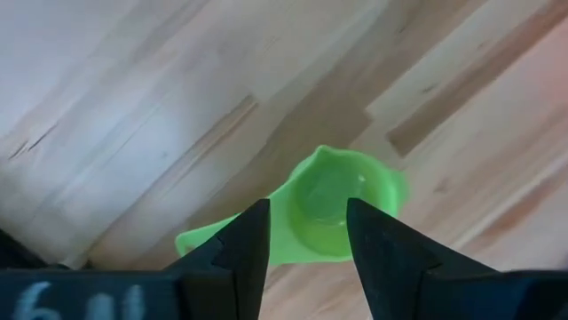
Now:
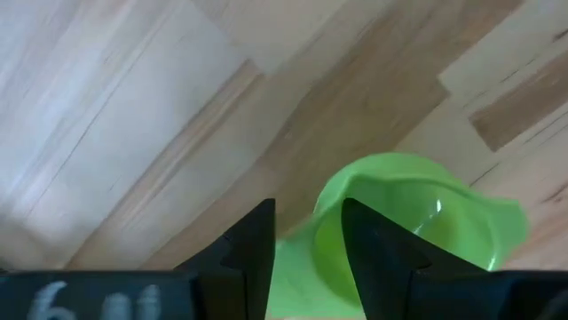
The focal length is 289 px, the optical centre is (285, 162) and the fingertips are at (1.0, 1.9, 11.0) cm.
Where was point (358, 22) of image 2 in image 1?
[319, 74]
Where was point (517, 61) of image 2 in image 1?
[407, 103]
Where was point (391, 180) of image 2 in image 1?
[339, 156]
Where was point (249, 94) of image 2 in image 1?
[249, 115]
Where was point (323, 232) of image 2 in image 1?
[296, 192]
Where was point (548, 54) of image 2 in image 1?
[422, 100]
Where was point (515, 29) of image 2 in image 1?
[404, 84]
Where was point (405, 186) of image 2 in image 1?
[346, 160]
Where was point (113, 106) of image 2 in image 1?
[151, 123]
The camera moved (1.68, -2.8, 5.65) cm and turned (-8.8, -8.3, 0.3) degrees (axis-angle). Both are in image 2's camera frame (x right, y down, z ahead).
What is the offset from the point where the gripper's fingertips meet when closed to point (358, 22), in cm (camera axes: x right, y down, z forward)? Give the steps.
In image 1: (319, 74)
Lens distortion: small
Corrected for the turn = (319, 74) rotated by (8.8, 8.3, -0.3) degrees = (366, 19)
Parallax in x = 366 − 358 = 8 px, too small to triangulate
Depth by eye ≈ 10.4 cm
Right of the camera = (x − centre x) × depth / focal length = (358 − 285) × 10.4 / 289 = 2.6 cm
Down from the camera = (y − centre y) × depth / focal length = (22 − 162) × 10.4 / 289 = -5.0 cm
From the fingertips = (right, down, depth) − fingertips = (2.6, -5.0, 10.4) − (1.0, 1.9, 11.0) = (1.6, -6.9, -0.6) cm
Between the fingers? no
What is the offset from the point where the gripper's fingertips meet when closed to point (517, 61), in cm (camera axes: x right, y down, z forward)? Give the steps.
In image 1: (407, 103)
Lens distortion: small
Corrected for the turn = (407, 103) rotated by (8.8, 8.3, -0.3) degrees = (467, 47)
Parallax in x = 467 − 517 = -50 px
Pixels from centre = 467 − 285 = 182 px
Depth = (focal length × move right − pixels from centre × move ahead) / parallax = (289 × 1.68 − 182 × 5.65) / (-50) = (485.52 − 1028.3) / (-50) = -542.78 / (-50) = 10.9 cm
Right of the camera ≈ 8.9 cm
Down from the camera ≈ -3.9 cm
From the fingertips = (right, down, depth) − fingertips = (8.9, -3.9, 10.9) − (1.0, 1.9, 11.0) = (7.9, -5.8, -0.1) cm
Between the fingers? no
